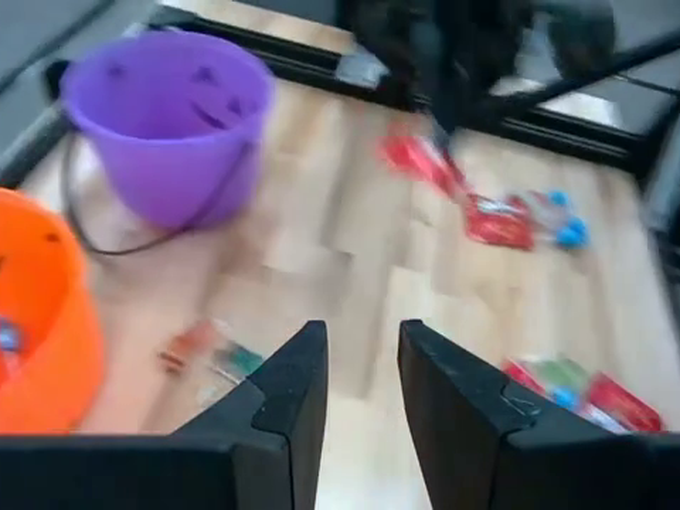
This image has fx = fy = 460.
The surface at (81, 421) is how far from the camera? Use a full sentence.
The camera's distance to the surface at (81, 421) comes out to 0.350 m.
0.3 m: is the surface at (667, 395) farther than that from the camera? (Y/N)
Y
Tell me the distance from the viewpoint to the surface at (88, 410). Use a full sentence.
The surface at (88, 410) lies at roughly 0.355 m from the camera.
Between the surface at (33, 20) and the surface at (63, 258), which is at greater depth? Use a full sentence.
In terms of distance to the camera, between the surface at (33, 20) and the surface at (63, 258) the larger belongs to the surface at (33, 20).
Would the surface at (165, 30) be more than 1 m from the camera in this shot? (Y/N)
N
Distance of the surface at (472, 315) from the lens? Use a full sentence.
The range from the camera to the surface at (472, 315) is 0.477 m.
